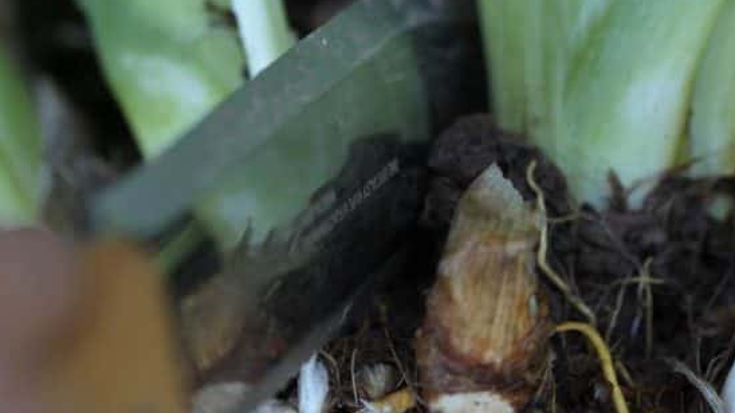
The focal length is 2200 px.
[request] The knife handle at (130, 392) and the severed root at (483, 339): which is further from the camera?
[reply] the severed root
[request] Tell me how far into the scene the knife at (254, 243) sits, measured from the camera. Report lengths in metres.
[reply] 0.381m
